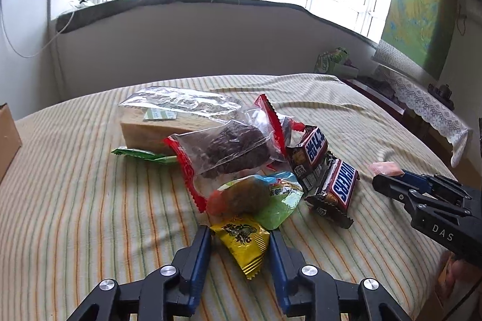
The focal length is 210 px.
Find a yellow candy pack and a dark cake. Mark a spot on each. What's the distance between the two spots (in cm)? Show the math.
Yellow candy pack: pixel (244, 241), depth ≈ 10.6 cm
Dark cake: pixel (229, 149), depth ≈ 12.8 cm
Offset across the image ≈ 5.2 cm
Depth offset = 12.8 - 10.6 = 2.2 cm
Total distance = √(offset across the image² + depth offset²) = √(5.2² + 2.2²) = 5.6 cm
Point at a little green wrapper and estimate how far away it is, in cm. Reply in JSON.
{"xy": [141, 155], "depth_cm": 14.8}
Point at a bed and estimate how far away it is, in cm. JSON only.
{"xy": [73, 190], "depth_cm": 13.0}
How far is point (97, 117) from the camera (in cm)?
20.6
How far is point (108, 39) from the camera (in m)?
0.457
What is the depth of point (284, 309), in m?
0.067
